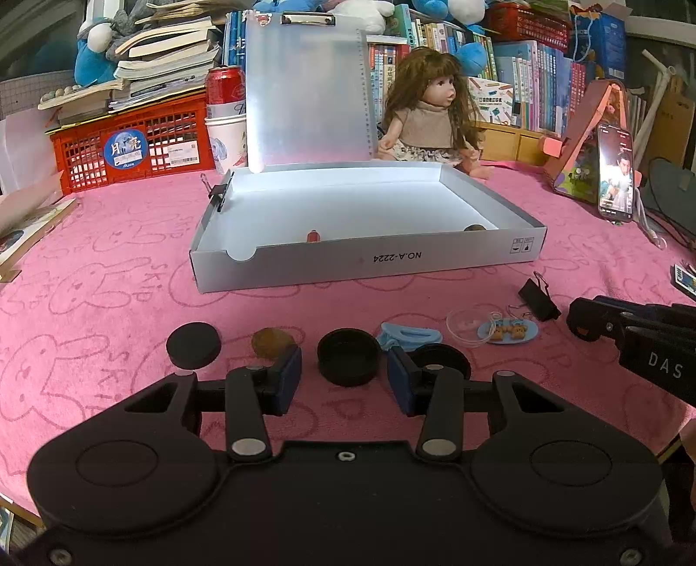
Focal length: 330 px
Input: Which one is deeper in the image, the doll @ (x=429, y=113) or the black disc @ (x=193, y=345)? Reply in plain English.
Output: Between the black disc @ (x=193, y=345) and the doll @ (x=429, y=113), the one lying at greater depth is the doll.
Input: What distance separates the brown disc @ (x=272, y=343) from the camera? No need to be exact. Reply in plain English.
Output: The camera sees the brown disc @ (x=272, y=343) at a depth of 17 centimeters.
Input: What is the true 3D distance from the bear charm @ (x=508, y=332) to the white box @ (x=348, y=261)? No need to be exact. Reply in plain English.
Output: A straight line from the bear charm @ (x=508, y=332) to the white box @ (x=348, y=261) would be 12 centimeters long.
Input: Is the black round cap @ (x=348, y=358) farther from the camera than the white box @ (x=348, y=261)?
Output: nope
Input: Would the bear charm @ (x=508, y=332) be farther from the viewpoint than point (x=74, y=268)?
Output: nope
